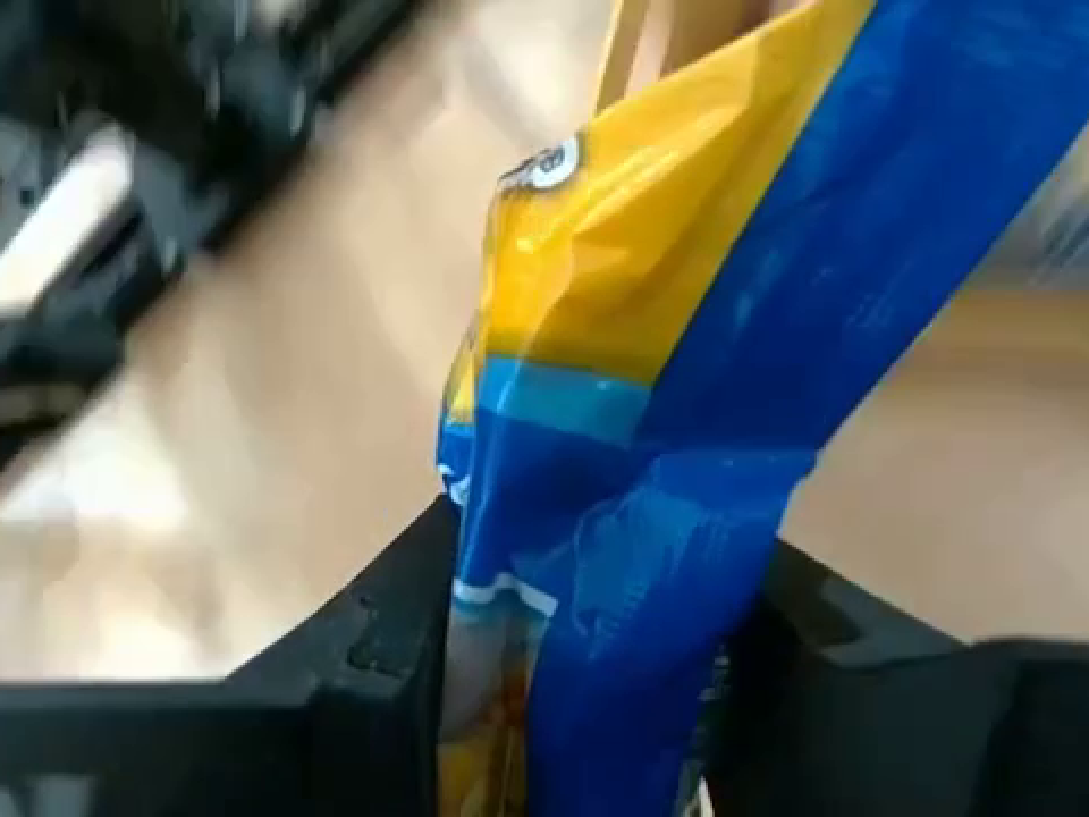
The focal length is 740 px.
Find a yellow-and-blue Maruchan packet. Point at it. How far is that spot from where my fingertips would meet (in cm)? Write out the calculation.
Where the fingertips would meet: at (548, 534), depth ~ 10.9 cm
Yellow-and-blue Maruchan packet: at (743, 237), depth ~ 5.9 cm
Forward = object depth - fingertip depth = 5.9 - 10.9 = -5.0 cm
Right of the fingertips ~ 1.1 cm
Down from the fingertips ~ -3.2 cm
Straight-line distance = sqrt(forward**2 + right**2 + down**2) = sqrt((-5.0)**2 + 1.1**2 + (-3.2)**2) = 6.0 cm
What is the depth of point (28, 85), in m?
0.324
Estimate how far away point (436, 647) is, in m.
0.069
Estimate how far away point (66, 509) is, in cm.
43.2
